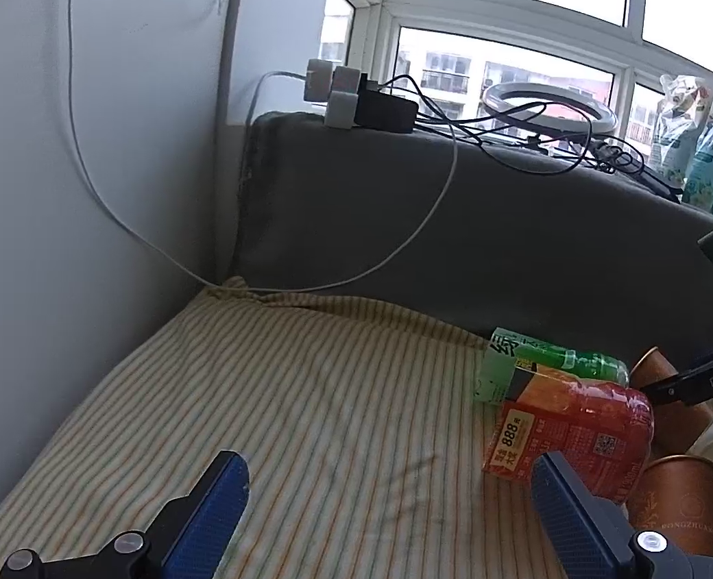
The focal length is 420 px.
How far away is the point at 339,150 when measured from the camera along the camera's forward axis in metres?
0.435

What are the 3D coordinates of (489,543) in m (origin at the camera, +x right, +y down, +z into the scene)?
(0.075, 0.143, 0.200)

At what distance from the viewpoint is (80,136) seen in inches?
10.55

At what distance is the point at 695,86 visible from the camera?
0.434 metres

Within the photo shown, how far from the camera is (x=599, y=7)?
0.854m

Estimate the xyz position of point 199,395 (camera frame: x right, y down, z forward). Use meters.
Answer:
(-0.119, 0.077, 0.296)

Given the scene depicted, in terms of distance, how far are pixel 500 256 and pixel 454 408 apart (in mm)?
184

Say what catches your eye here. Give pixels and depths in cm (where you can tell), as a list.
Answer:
- ring light (548,107)
- cushion (295,436): 27.1 cm

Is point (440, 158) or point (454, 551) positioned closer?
point (454, 551)

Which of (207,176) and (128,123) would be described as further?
(207,176)

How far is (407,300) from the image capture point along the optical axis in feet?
1.501

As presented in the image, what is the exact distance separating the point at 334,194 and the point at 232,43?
0.758 feet

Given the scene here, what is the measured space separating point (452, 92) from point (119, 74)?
1.009m

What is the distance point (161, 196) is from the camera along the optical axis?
399 mm

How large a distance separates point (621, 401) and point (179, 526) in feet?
0.764

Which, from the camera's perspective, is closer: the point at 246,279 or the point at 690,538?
the point at 690,538

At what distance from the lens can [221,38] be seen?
0.414 metres

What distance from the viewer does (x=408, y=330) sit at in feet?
1.441
